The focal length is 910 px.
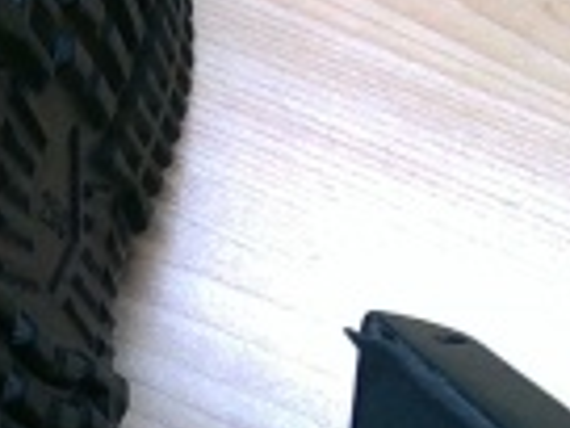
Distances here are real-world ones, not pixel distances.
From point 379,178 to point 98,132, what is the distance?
7.7 centimetres

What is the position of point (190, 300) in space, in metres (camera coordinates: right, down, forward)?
(-0.022, 0.020, 0.217)

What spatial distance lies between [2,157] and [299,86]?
0.377 feet

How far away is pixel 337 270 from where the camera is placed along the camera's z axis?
0.22 meters

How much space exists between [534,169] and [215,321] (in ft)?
0.27

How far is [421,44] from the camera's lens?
256 millimetres

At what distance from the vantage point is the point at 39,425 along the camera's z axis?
14.7cm

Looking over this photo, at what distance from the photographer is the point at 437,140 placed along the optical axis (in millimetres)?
241

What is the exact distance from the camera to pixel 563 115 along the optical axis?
0.804 feet

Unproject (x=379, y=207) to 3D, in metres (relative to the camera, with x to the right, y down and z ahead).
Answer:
(0.021, -0.001, 0.231)

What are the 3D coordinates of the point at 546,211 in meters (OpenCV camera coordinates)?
(0.058, 0.000, 0.232)

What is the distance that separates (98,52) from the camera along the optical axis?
0.615 ft

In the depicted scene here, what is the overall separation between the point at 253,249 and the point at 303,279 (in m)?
0.01

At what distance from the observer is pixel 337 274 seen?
0.22 m

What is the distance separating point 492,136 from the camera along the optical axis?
0.24 m

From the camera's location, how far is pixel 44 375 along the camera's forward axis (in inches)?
6.03

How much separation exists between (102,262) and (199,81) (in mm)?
79

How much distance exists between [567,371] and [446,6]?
0.10 metres
